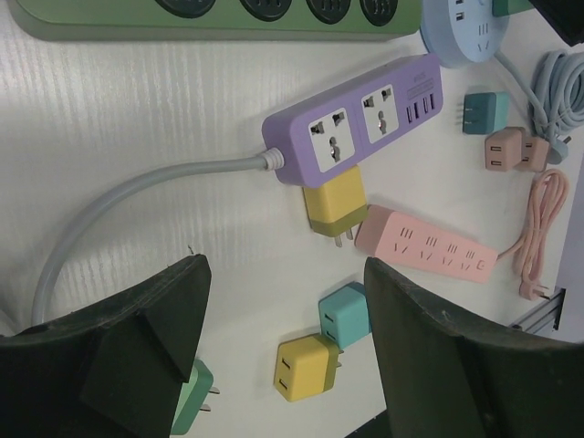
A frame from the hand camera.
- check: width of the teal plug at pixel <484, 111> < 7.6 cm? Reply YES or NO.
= YES
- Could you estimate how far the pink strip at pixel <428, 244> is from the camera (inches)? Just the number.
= 13.1
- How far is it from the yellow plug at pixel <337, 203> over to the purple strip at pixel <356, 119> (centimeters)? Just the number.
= 5.9
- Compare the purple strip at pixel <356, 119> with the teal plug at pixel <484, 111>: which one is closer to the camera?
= purple strip
